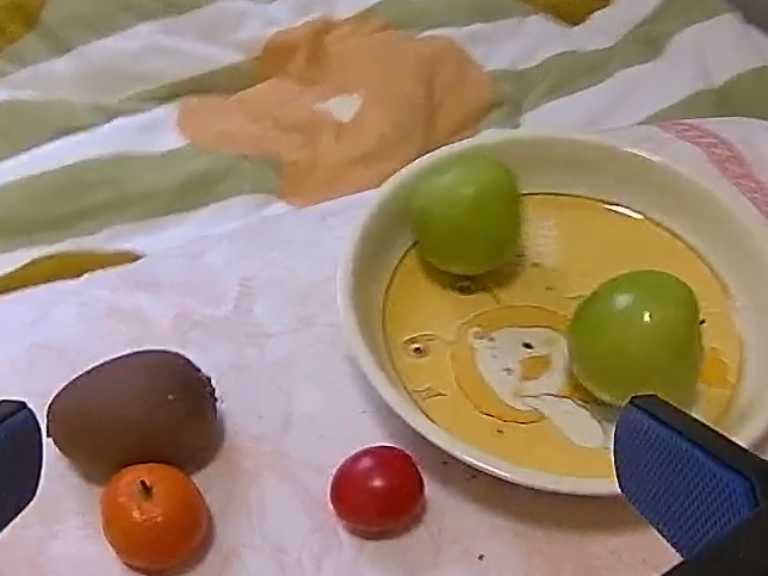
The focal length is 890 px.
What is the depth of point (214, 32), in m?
0.86
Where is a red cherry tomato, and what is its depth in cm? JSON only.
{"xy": [378, 484], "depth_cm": 30.8}
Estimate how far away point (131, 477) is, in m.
0.30
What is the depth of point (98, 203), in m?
0.70
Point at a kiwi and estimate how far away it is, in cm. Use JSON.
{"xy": [147, 403], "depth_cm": 32.4}
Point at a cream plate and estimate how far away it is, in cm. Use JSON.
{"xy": [477, 350], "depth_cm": 37.2}
